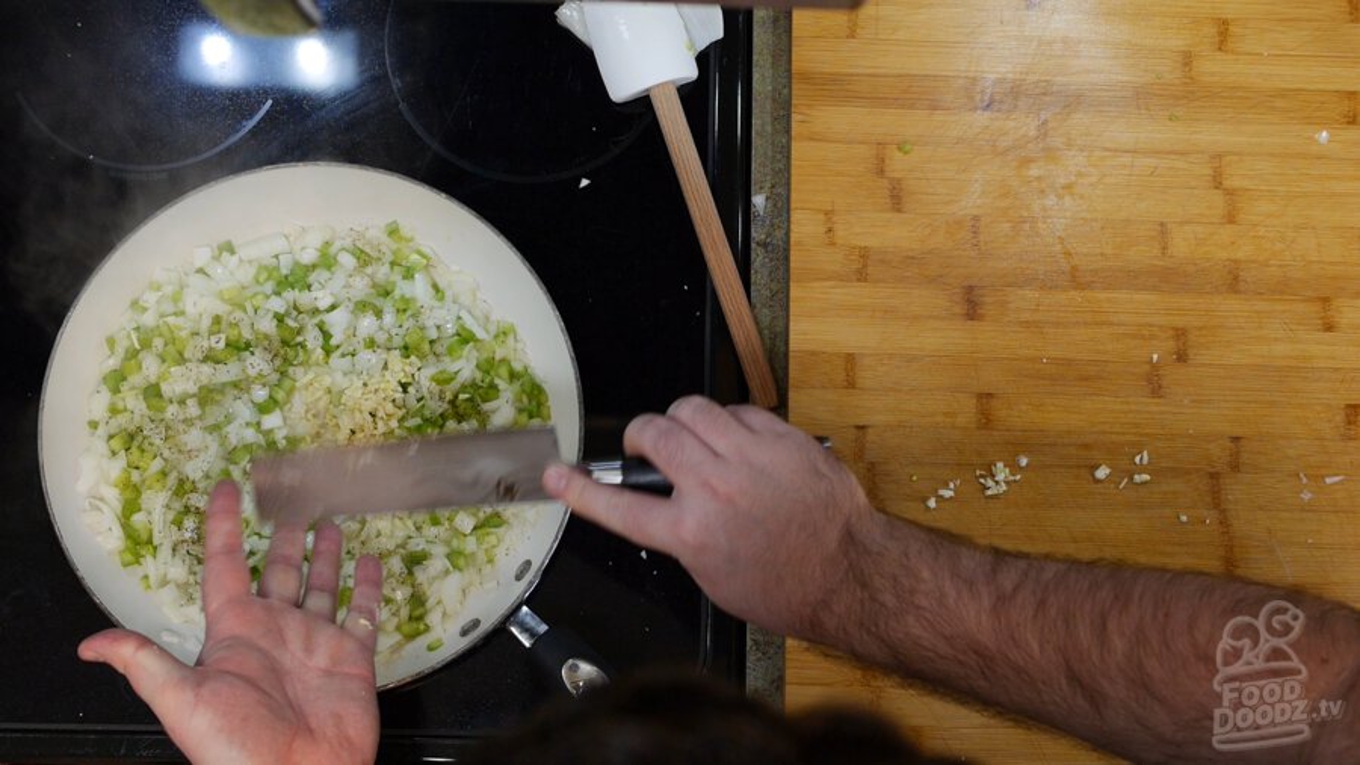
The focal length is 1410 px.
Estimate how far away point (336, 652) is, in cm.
74.2
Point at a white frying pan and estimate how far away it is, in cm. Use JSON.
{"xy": [265, 218], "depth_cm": 81.8}
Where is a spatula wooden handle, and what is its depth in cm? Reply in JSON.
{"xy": [714, 245], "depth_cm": 80.6}
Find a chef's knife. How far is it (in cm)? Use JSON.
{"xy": [423, 473], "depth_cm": 75.4}
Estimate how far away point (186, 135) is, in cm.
84.5
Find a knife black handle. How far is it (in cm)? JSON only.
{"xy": [642, 472], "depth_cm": 73.1}
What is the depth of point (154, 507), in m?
0.79
